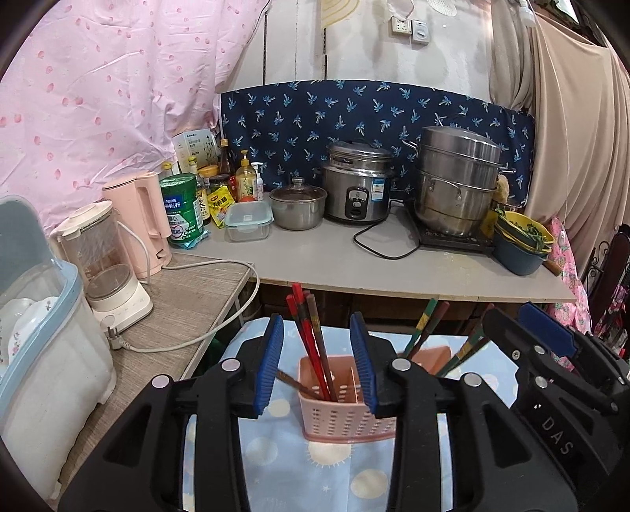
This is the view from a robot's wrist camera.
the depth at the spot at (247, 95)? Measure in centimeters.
86.3 centimeters
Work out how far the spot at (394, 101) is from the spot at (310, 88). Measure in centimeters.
34.6 centimeters
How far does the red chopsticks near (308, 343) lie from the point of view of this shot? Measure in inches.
9.6 inches
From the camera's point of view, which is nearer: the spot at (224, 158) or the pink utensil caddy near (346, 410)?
the pink utensil caddy near (346, 410)
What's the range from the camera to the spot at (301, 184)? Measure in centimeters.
76.5 centimeters
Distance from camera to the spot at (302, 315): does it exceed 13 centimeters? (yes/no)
yes
